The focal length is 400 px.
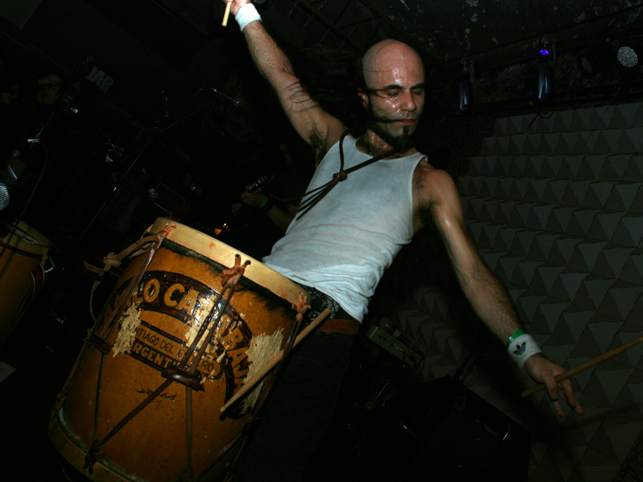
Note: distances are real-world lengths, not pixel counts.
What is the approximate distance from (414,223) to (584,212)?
2392 mm

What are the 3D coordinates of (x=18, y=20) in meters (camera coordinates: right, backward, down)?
(-4.07, -5.58, -2.97)

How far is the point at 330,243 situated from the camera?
1.56m

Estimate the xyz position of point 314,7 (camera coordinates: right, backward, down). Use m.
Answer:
(-0.09, -5.37, -3.11)

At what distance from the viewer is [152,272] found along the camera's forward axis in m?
1.23

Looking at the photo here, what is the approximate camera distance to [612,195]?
3.20m

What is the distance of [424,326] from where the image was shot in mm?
4317

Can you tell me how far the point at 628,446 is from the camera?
2.59 m

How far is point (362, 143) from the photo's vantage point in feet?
6.39

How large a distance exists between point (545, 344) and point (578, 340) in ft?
0.87

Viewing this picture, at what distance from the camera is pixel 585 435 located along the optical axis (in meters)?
2.84

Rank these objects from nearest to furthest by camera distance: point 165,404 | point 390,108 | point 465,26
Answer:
point 165,404
point 390,108
point 465,26

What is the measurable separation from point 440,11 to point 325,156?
11.9 feet

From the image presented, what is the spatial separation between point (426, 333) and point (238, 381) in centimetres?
340

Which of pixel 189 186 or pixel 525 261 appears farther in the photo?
pixel 189 186

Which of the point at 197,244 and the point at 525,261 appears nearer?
the point at 197,244

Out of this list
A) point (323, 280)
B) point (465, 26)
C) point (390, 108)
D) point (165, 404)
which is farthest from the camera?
point (465, 26)

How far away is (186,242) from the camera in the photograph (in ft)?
4.01

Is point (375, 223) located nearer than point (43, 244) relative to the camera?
Yes

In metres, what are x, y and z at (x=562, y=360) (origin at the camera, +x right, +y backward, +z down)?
(1.92, -3.15, 0.96)

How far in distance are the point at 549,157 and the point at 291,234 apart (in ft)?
10.4

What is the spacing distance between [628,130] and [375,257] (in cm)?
296

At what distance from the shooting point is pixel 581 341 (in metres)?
3.08
